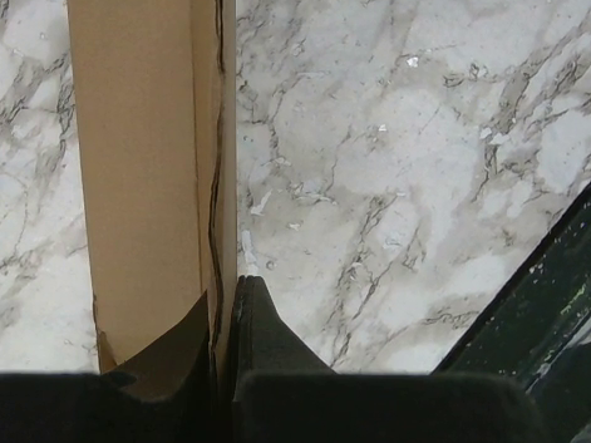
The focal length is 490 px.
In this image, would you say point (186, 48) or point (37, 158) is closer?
point (186, 48)

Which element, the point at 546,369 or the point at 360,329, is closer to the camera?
the point at 360,329

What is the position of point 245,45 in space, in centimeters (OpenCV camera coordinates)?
(-3.0, -10.5, 29.3)

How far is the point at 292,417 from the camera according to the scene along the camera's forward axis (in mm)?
31

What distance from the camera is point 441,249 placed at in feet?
1.125

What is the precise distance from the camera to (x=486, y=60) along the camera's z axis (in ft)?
1.047

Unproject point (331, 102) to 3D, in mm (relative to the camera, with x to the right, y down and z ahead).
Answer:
(22, -74, 309)

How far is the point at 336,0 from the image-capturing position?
296 millimetres

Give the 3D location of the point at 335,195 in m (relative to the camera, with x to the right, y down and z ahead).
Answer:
(0.025, -0.017, 0.322)

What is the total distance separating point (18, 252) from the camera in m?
0.296

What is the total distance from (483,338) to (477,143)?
141 millimetres

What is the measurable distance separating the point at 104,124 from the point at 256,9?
13.4 centimetres

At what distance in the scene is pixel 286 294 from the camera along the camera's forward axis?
0.332m

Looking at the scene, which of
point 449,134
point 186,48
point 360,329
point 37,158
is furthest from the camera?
point 360,329

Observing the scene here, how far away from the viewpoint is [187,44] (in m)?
0.184

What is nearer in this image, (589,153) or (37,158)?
(37,158)

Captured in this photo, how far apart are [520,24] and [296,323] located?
9.42 inches

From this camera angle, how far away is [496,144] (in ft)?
1.092

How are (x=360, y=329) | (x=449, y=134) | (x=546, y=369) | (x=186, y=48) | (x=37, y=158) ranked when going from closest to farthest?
(x=186, y=48) < (x=37, y=158) < (x=449, y=134) < (x=360, y=329) < (x=546, y=369)

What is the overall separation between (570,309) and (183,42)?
13.13 inches

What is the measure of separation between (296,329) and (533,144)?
201 millimetres

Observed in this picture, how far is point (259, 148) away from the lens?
0.307 m

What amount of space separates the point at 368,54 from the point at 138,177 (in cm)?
17.2
